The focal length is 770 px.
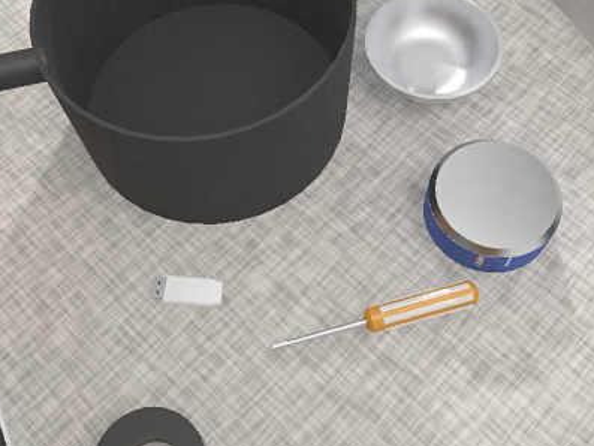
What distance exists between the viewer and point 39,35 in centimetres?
46.3

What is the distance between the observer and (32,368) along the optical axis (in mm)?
484

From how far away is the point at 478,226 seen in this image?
0.480m

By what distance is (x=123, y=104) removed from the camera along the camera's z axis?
562mm

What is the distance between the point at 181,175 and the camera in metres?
0.457

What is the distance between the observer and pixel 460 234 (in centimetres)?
47.8

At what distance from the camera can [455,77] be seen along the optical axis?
56.5cm

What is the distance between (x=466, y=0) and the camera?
561 mm

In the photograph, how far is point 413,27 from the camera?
0.579 meters
